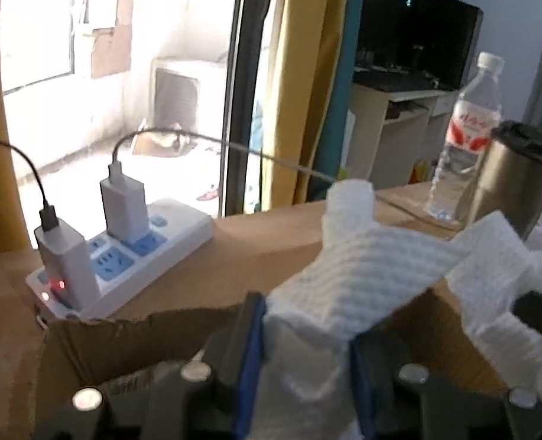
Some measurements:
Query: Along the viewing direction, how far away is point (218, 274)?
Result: Point (218, 274) sits about 33.7 cm away.
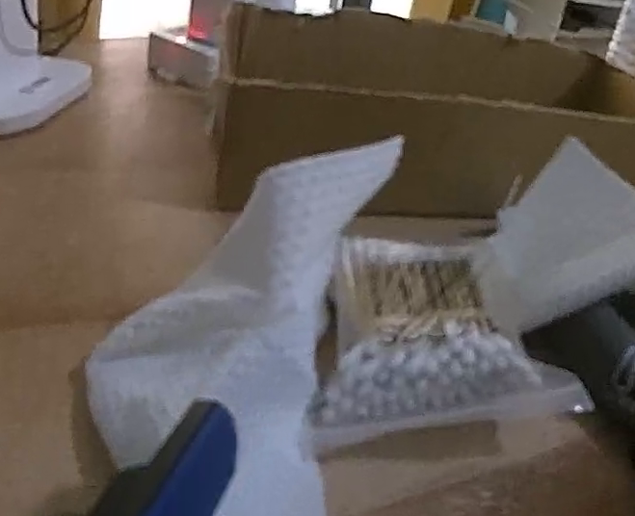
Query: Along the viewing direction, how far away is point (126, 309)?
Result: Point (126, 309) sits about 21.6 cm away.
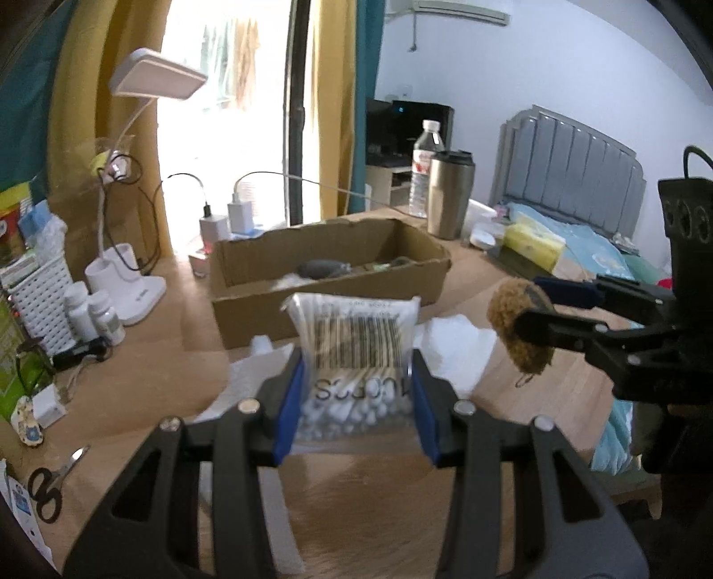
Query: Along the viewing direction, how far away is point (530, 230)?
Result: Point (530, 230) sits about 44.3 cm away.
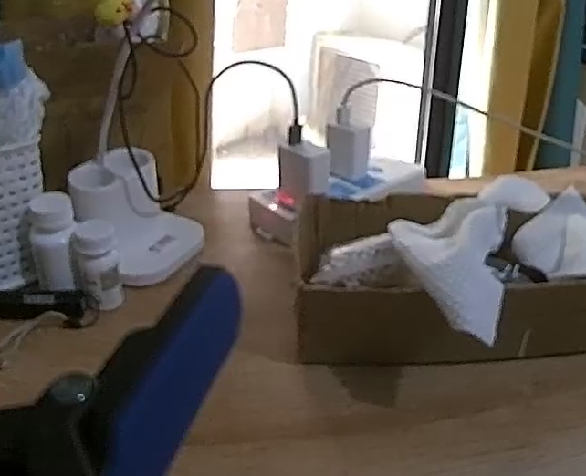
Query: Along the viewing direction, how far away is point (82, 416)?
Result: Point (82, 416) sits about 8.1 cm away.
